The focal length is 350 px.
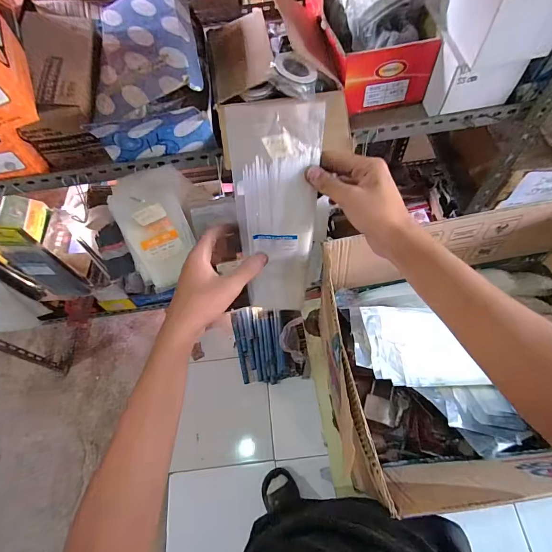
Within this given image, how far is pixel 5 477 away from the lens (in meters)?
1.430

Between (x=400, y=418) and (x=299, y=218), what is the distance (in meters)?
0.363

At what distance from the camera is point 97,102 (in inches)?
21.76

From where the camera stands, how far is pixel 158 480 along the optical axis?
0.338 meters

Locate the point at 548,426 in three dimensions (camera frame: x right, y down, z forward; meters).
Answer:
(0.238, 0.131, 0.301)

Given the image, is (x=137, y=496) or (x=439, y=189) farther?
(x=439, y=189)

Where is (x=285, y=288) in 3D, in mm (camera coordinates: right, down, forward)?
(16, 21, 574)

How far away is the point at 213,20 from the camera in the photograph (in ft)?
2.721

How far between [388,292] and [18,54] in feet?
2.168

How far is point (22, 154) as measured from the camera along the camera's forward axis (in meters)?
0.560

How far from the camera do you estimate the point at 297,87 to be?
20.98 inches

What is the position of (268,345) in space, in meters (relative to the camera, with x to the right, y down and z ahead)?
(-0.030, 0.290, 1.447)

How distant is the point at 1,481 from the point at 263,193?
1.758m

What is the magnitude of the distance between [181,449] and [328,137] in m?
1.272

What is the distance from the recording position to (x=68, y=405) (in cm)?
156.1

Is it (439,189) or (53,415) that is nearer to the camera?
(439,189)

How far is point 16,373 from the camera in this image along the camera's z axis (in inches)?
62.61

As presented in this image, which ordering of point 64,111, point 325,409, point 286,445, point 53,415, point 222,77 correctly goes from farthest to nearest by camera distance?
point 53,415
point 286,445
point 325,409
point 222,77
point 64,111

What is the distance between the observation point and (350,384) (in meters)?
0.411

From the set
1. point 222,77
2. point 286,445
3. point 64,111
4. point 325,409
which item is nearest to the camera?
point 64,111

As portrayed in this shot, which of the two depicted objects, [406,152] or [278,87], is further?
[406,152]

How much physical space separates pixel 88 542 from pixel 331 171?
43.0 centimetres

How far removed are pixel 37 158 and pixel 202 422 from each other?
3.758 ft
